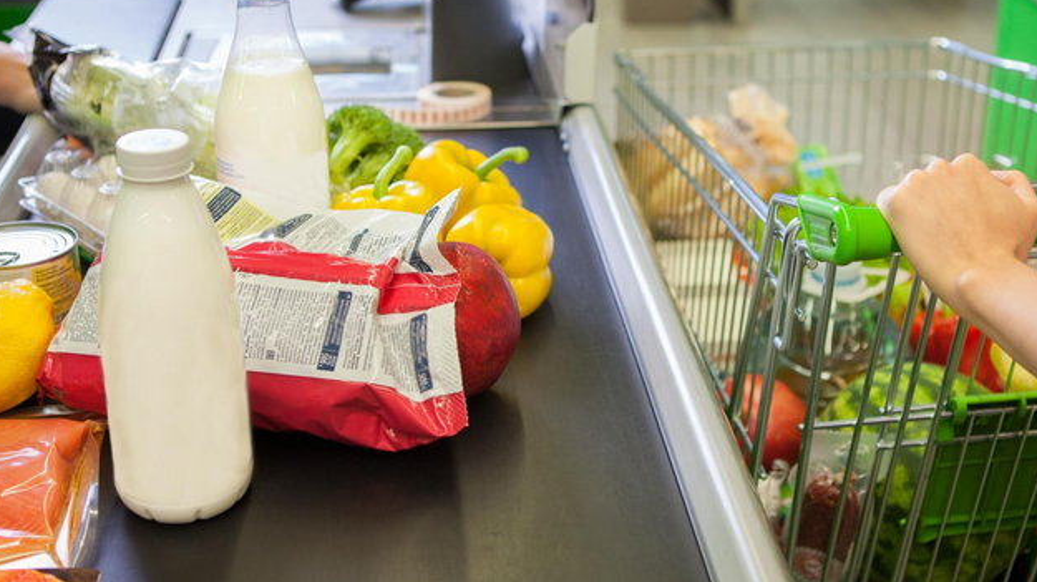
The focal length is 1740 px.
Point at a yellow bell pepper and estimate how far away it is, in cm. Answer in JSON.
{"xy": [465, 174], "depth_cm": 131.0}
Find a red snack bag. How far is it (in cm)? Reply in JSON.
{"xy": [322, 330], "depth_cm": 104.9}
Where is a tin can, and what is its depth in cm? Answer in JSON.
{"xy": [24, 257], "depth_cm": 115.6}
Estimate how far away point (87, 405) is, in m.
1.067
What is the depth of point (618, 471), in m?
1.090
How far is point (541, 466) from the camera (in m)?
1.093
